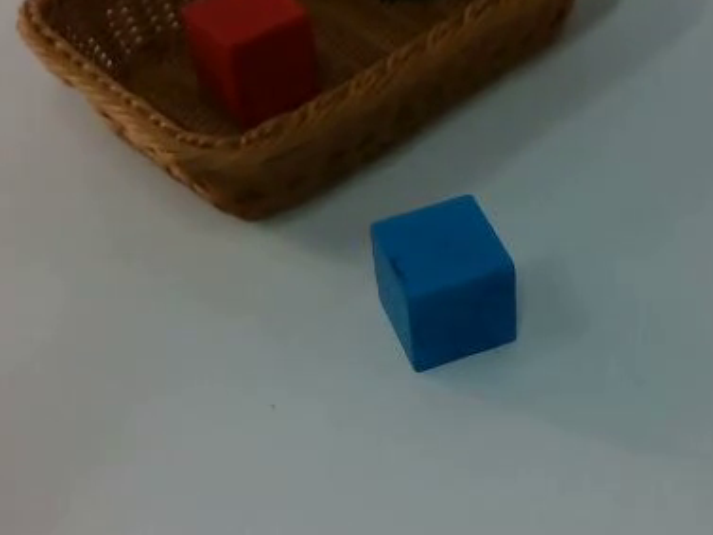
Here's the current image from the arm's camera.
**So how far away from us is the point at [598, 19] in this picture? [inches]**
Approximately 26.6 in.

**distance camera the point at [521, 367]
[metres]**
Depth: 0.499 m.

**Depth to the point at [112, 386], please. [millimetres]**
Somewhere near 519 mm.

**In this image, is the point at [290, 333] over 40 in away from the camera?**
no

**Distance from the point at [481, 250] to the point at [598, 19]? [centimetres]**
25.1 cm or so.

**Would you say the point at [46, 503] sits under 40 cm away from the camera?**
no

